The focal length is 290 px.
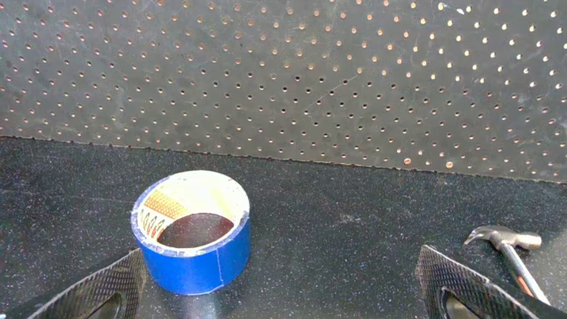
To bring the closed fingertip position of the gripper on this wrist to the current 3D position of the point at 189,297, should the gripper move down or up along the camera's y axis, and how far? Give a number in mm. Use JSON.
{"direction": "down", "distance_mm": 75}

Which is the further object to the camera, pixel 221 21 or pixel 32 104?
pixel 32 104

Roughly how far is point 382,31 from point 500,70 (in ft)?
0.42

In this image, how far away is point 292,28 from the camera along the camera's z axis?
0.932 feet

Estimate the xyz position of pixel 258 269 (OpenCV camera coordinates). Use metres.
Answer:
(-0.021, 0.090, 0.242)

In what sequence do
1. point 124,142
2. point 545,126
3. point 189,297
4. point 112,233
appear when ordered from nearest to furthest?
1. point 189,297
2. point 112,233
3. point 545,126
4. point 124,142

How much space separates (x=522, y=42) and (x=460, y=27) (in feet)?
0.20

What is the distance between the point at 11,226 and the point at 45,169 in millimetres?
85

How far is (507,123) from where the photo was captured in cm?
31.7

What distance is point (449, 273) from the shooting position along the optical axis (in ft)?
0.26

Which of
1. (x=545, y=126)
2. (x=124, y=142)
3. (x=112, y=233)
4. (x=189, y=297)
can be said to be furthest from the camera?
(x=124, y=142)

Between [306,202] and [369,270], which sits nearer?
[369,270]

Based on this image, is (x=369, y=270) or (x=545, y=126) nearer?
(x=369, y=270)

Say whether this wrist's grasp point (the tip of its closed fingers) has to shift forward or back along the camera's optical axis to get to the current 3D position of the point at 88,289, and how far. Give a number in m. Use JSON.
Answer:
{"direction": "back", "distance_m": 0.030}

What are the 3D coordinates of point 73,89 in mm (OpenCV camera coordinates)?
(-254, -89, 347)

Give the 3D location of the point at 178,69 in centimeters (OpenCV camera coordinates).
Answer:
(-11.7, -10.3, 32.0)

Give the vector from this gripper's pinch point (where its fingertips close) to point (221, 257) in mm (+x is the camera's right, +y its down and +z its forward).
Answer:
(-46, 41, 114)

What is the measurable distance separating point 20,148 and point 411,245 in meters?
0.47

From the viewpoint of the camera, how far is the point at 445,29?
0.890 ft

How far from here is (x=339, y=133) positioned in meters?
0.34

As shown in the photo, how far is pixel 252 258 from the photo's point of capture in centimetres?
25.1

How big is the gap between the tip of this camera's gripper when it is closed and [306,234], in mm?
181

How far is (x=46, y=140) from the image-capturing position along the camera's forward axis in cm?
38.1

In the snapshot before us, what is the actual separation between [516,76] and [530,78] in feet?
0.05

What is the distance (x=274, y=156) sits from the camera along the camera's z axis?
1.209ft

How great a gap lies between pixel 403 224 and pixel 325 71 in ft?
0.57

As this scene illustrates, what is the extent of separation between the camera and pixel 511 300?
2.45 inches
